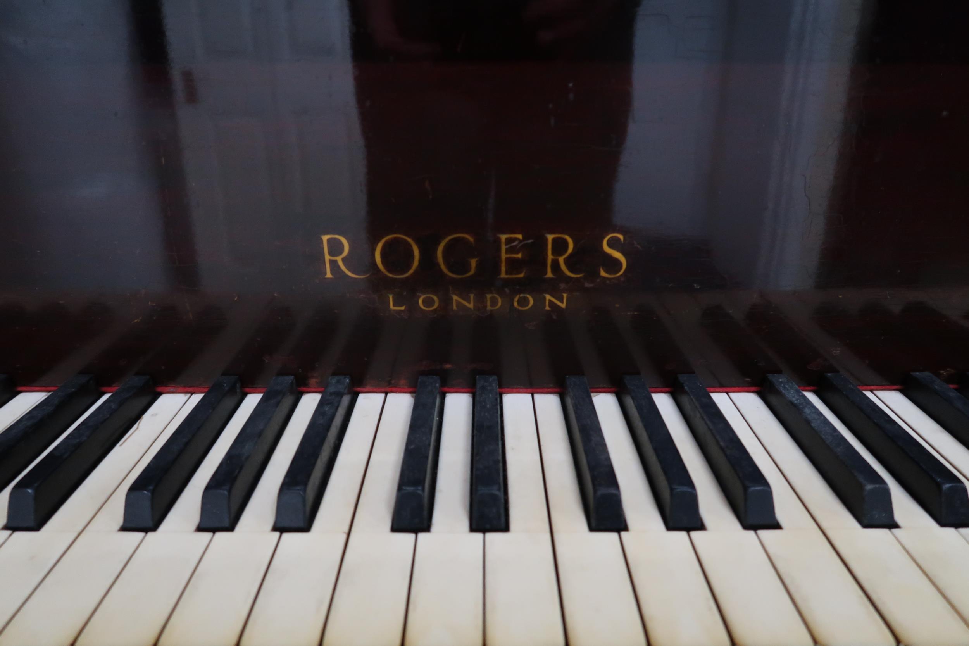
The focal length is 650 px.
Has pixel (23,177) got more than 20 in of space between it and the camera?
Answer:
no
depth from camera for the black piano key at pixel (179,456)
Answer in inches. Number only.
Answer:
10.0
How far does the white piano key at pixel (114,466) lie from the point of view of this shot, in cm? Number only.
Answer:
26.6
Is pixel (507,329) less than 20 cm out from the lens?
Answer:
no
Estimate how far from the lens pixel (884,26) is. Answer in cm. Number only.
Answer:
26.5
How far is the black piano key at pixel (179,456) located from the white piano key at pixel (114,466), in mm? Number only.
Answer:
34
